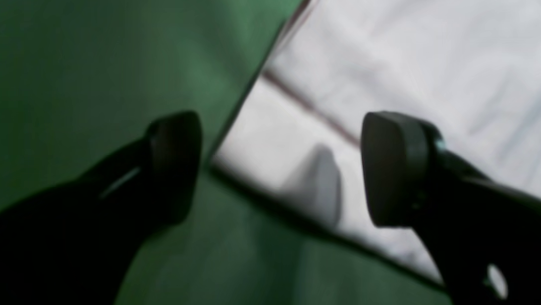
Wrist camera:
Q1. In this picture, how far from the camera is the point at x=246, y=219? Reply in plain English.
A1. The depth of the point at x=246, y=219 is 5.0 in.

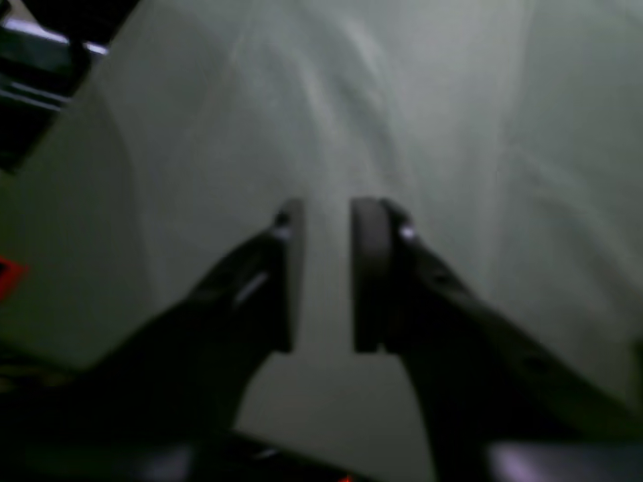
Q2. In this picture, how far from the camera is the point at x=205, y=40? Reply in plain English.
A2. The depth of the point at x=205, y=40 is 12.7 in.

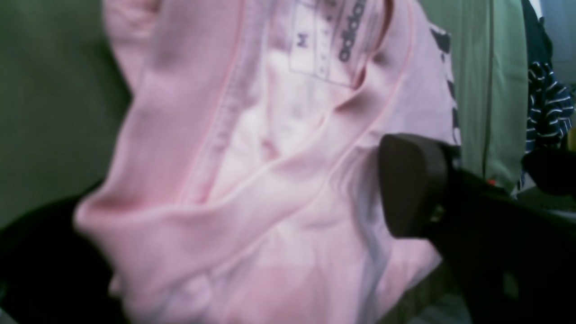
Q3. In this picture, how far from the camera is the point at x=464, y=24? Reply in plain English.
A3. The depth of the point at x=464, y=24 is 11.6 in.

